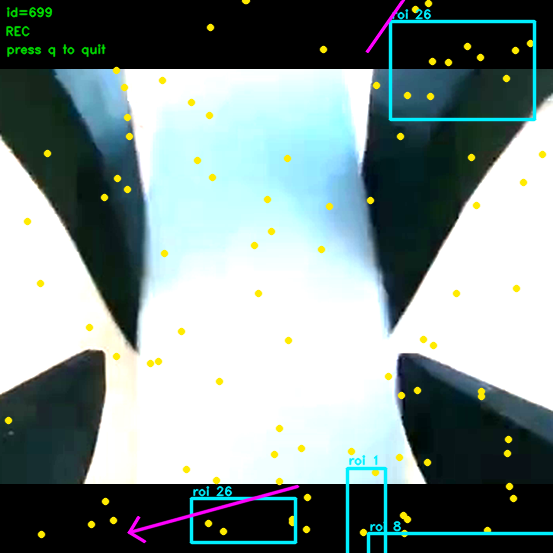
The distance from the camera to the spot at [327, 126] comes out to 12.7 cm.
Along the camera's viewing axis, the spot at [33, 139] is 8.3 cm out.
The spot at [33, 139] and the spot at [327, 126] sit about 7.0 cm from each other.
